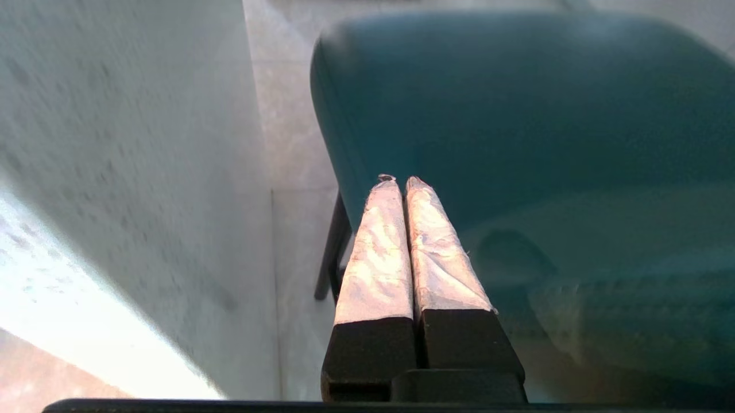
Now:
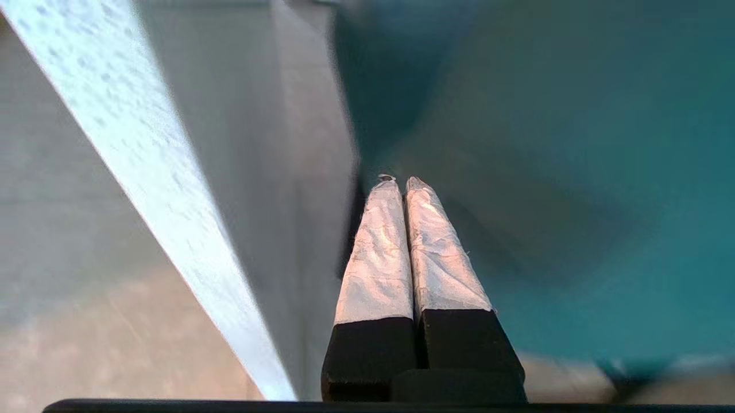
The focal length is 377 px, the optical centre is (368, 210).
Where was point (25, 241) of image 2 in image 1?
out of view
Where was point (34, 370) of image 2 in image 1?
out of view
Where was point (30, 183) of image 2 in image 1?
out of view
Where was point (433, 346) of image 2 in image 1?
on the gripper
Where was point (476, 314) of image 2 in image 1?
on the gripper
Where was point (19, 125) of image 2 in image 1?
out of view
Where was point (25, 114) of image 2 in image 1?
out of view
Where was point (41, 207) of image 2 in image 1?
out of view
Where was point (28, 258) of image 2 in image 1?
out of view
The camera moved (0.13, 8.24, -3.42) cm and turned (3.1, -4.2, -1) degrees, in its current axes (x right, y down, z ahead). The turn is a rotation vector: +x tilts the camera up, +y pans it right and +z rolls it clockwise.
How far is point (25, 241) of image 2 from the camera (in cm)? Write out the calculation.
Same point in image 1: out of view, so can't triangulate
Estimated depth ≈ 88.2 cm
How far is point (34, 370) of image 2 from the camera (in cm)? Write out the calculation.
Same point in image 1: out of view, so can't triangulate
Estimated depth ≈ 70.6 cm
